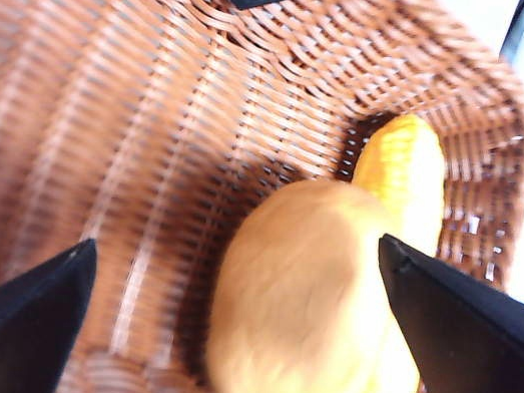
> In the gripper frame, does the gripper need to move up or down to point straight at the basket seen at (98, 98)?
up
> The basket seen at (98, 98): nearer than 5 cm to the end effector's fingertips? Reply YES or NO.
NO
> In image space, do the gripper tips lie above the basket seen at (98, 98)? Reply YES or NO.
NO
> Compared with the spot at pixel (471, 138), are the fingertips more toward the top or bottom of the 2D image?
bottom
